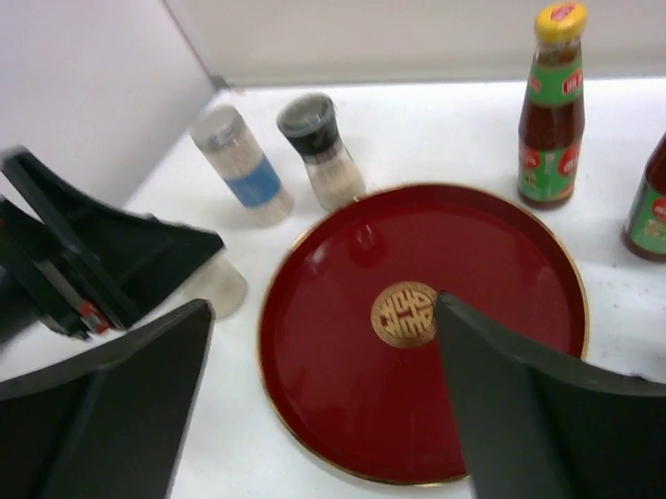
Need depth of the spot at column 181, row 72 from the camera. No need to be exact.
32 inches
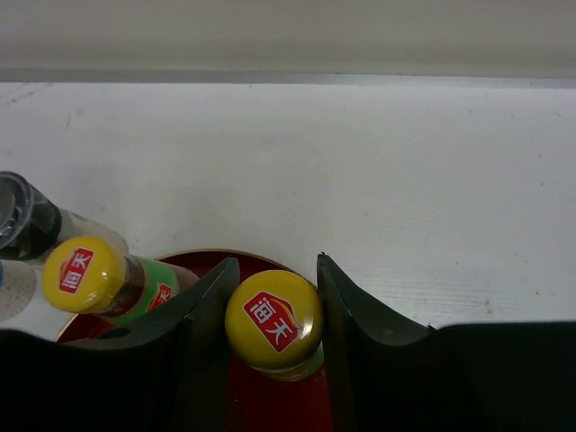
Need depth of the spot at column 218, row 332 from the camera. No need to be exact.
4 inches
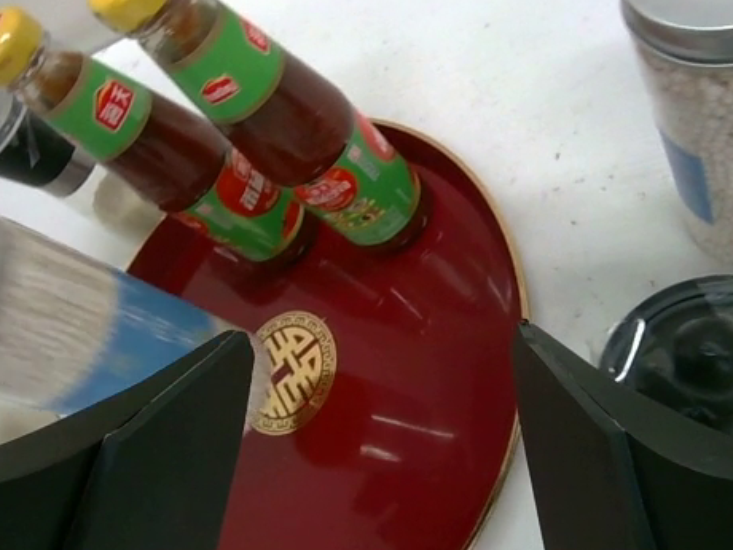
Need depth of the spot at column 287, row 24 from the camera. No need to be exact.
19 inches
